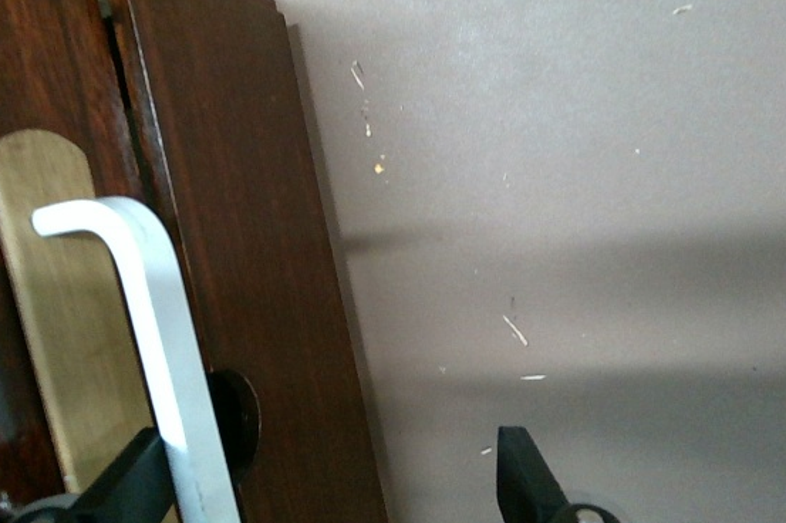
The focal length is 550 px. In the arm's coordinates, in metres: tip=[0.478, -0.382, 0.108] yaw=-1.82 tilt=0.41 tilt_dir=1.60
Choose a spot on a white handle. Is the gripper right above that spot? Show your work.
White handle: pixel (137, 240)
Going straight down, the gripper lands at: (441, 314)
Gap right in the picture ≈ -0.034 m
Gap up in the picture ≈ 0.067 m
Picture right, in the arm's axes = (cos(yaw), sin(yaw)) = (cos(-1.82), sin(-1.82)) = (-0.247, -0.969)
Picture up, in the arm's axes = (-sin(yaw), cos(yaw)) = (0.969, -0.247)
Move = gap right × picture right + gap up × picture up = -0.034 × (-0.247, -0.969) + 0.067 × (0.969, -0.247) = (0.073, 0.016) m
Target = tip + move = (0.478, -0.382) + (0.073, 0.016) = (0.551, -0.366) m
Distance to move = √(0.073² + 0.016²) = 0.075 m
Lined up (within 0.02 m)? 0.075 ≥ 0.02, so no
